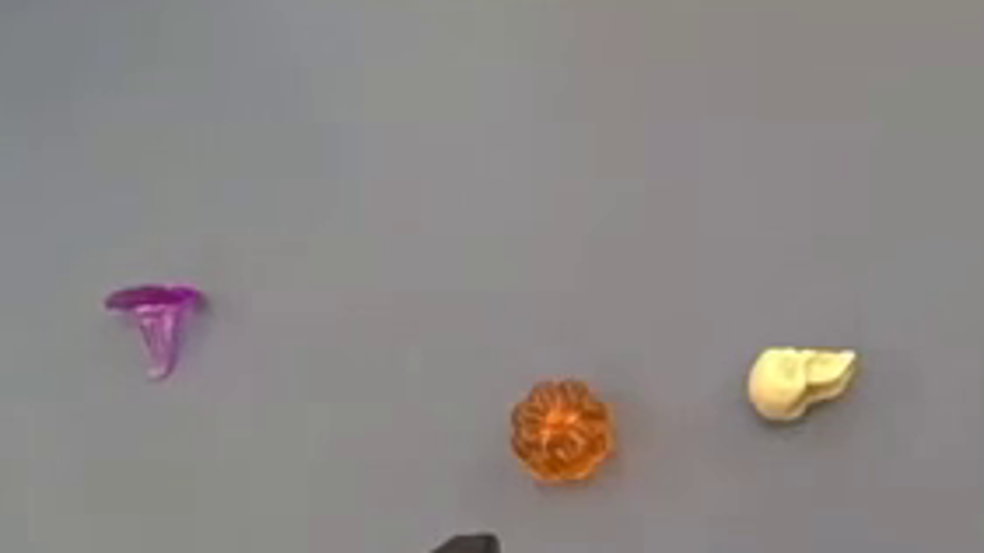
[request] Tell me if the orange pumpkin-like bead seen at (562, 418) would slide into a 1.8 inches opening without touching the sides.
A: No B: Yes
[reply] B: Yes
